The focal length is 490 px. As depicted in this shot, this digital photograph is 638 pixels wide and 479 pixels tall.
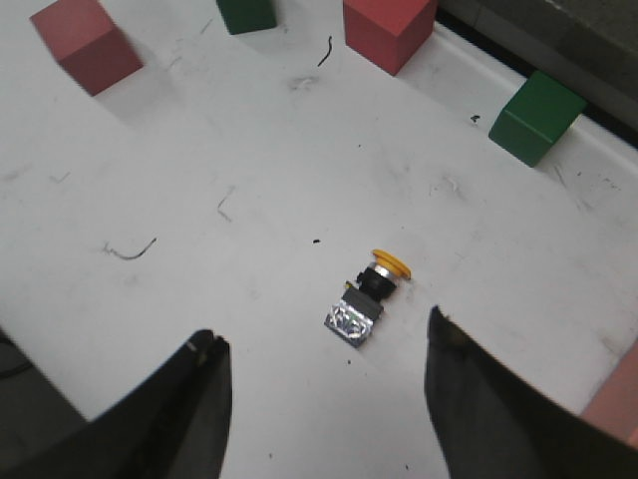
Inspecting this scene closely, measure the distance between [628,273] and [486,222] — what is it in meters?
0.12

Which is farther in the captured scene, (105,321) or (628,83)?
(105,321)

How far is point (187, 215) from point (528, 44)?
1.078 feet

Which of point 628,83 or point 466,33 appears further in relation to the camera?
point 466,33

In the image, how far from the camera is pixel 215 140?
460 mm

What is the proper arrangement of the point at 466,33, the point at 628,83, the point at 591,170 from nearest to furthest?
the point at 628,83, the point at 591,170, the point at 466,33

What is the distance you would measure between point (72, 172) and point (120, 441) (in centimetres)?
44.8

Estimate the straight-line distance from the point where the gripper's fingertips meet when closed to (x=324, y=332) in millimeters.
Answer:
299

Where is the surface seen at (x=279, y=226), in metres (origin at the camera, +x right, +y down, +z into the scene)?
(-0.032, -0.002, 0.435)

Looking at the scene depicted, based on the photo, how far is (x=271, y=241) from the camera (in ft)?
1.42

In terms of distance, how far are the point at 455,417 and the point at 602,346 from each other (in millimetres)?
361

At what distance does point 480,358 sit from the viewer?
0.301ft

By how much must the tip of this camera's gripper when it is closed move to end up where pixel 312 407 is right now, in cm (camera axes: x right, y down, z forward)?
(-0.6, 11.2, 28.0)

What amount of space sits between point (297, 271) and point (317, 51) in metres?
0.21

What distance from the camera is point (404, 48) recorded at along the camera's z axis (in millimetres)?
432

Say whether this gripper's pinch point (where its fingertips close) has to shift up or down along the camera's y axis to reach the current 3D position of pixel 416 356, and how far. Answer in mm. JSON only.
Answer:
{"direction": "down", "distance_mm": 73}

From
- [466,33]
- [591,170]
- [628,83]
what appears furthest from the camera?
[466,33]

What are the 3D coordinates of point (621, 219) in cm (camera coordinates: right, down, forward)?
(25.4, -0.7, 41.1)

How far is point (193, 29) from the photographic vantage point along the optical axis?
49.1 cm

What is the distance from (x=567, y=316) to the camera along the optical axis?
39.7cm

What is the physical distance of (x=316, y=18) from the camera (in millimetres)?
483

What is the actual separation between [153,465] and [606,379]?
40.2 cm

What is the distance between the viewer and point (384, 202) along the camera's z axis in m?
0.43

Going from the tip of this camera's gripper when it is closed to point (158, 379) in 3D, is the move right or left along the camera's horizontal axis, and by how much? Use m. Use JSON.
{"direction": "left", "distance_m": 0.031}

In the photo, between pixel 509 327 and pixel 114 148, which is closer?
pixel 509 327

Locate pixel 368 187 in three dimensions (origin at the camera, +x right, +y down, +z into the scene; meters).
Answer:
(0.047, -0.036, 0.438)

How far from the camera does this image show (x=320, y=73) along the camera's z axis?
0.47 meters
